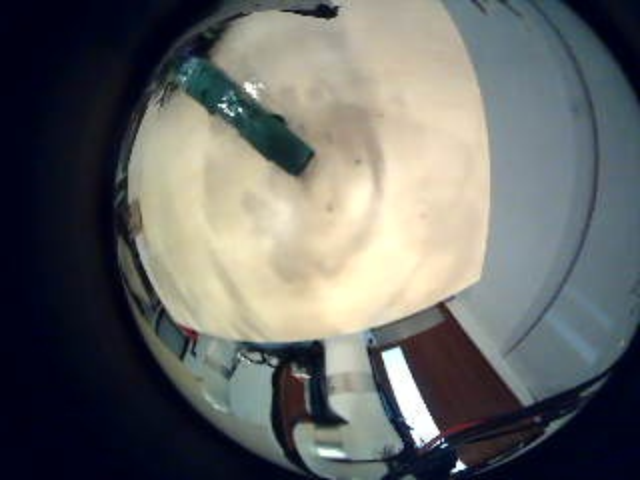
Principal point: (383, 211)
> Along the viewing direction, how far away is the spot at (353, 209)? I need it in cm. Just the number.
18.0
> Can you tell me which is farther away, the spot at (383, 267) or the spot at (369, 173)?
spot at (383, 267)
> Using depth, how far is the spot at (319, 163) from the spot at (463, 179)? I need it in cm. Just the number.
20.1
